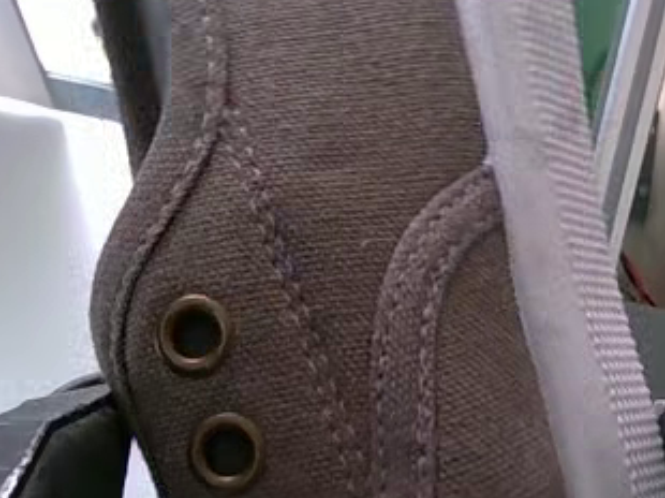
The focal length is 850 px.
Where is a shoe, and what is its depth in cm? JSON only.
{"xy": [355, 230], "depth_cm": 9.1}
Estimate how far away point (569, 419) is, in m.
0.091
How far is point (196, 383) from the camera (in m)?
0.092
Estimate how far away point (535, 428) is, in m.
0.091
